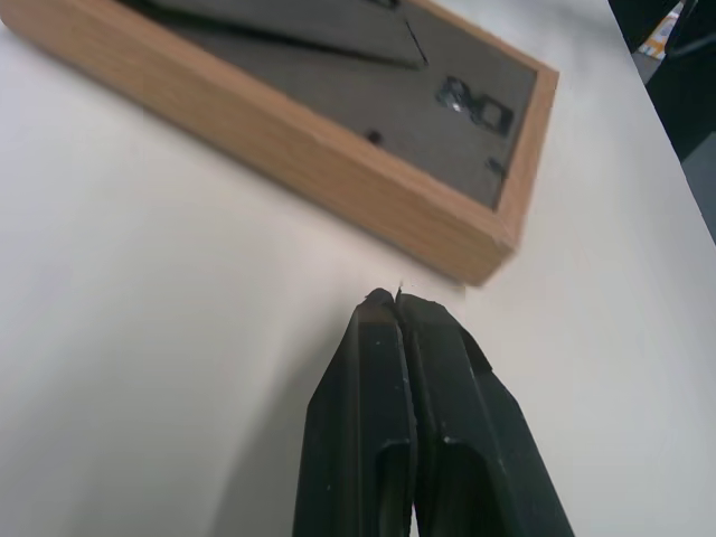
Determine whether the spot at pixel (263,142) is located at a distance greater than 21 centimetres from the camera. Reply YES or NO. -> NO
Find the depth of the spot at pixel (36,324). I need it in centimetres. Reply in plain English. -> The z-distance from the camera to the spot at pixel (36,324) is 9.2 centimetres.
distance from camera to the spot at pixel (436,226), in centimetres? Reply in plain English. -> Along the camera's viewing axis, the spot at pixel (436,226) is 11.6 centimetres out.
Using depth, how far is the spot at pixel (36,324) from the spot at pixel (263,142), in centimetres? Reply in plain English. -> distance from the spot at pixel (36,324) to the spot at pixel (263,142) is roughly 6.8 centimetres
